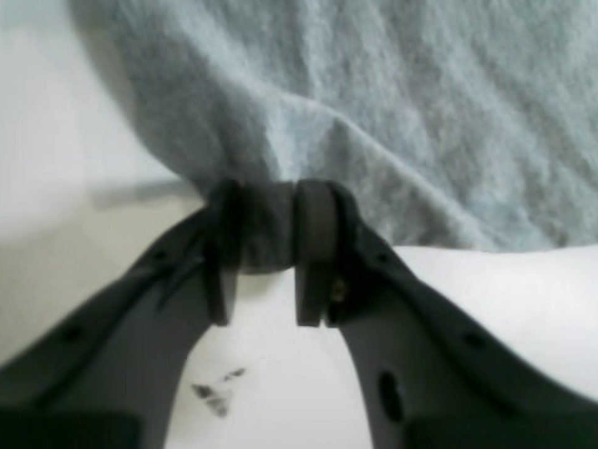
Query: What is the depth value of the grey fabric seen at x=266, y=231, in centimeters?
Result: About 11 cm.
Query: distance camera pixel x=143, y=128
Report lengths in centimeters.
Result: That's 11 cm.
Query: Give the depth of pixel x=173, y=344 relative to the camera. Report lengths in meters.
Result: I'd estimate 0.08 m.
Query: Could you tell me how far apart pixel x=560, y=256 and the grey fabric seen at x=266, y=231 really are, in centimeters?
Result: 12 cm
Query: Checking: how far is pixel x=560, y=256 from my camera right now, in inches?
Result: About 6 in.
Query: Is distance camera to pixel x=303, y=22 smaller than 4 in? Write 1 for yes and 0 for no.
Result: 0
